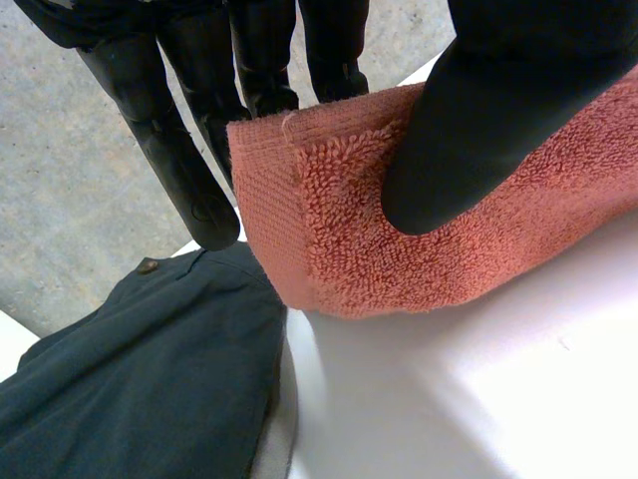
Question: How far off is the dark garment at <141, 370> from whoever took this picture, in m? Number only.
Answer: 0.222

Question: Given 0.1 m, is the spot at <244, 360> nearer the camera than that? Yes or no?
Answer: no

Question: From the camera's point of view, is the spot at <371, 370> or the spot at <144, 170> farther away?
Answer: spot at <144, 170>

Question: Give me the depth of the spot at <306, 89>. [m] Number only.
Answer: 0.623

